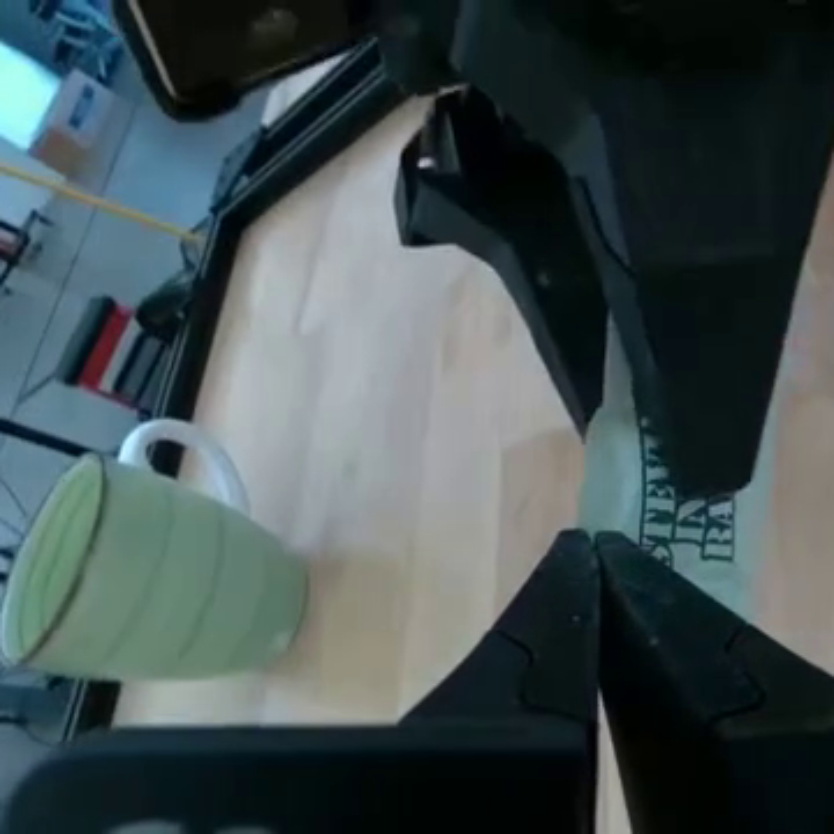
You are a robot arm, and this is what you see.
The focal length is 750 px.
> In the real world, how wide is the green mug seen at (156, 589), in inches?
4.7
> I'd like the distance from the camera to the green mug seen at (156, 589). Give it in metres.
0.286
